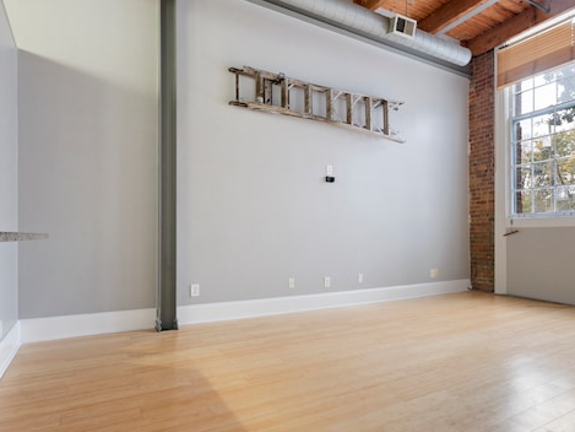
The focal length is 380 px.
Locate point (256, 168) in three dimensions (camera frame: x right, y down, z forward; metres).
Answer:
(-0.33, -0.53, 4.32)

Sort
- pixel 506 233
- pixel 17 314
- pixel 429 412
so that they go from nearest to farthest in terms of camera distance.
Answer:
pixel 429 412 < pixel 17 314 < pixel 506 233

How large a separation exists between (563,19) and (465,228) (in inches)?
127

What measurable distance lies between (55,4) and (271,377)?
3655 mm

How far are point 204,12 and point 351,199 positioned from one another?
2710 millimetres

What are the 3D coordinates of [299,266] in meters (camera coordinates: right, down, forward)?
(0.16, 0.60, 4.53)

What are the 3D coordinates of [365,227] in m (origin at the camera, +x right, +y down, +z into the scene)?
(1.07, 0.16, 5.00)

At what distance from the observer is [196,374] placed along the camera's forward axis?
2550 millimetres

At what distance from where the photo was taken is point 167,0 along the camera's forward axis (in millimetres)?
3768

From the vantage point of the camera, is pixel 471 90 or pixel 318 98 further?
pixel 471 90

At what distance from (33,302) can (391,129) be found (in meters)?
4.52

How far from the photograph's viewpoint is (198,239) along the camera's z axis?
13.2 ft

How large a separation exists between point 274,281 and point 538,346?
266cm

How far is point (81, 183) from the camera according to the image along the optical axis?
3.64 metres

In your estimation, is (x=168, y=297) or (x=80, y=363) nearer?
(x=80, y=363)

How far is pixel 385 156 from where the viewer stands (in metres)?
5.21

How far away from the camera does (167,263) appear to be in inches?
147

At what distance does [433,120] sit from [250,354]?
450 cm

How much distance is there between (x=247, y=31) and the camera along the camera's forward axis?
4.28 meters

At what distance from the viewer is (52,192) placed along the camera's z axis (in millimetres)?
3540

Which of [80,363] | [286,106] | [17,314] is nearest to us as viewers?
[80,363]

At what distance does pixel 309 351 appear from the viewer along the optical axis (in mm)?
2979

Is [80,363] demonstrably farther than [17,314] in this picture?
No
